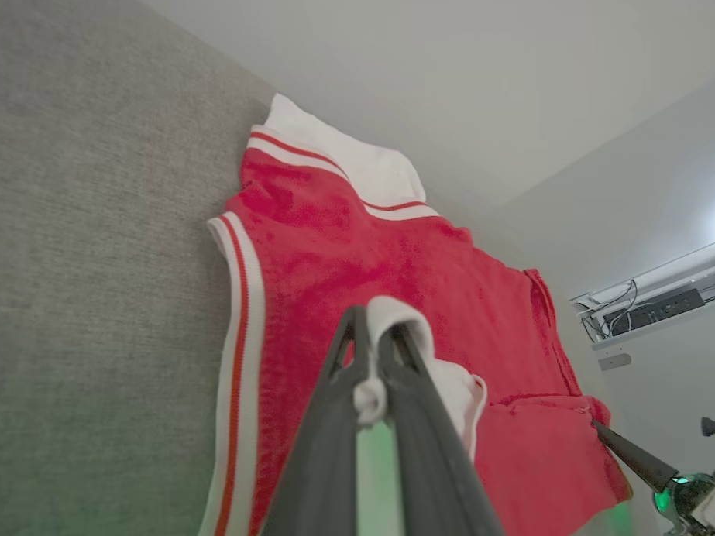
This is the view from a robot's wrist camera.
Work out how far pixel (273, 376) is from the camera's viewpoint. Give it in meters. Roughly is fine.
0.16 m
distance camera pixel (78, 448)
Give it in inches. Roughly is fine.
5 in
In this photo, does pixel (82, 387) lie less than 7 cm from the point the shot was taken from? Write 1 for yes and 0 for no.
0
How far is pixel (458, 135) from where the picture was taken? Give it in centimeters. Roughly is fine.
55 cm
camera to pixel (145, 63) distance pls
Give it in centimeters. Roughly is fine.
22 cm
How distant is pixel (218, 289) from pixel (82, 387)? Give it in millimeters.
63 mm
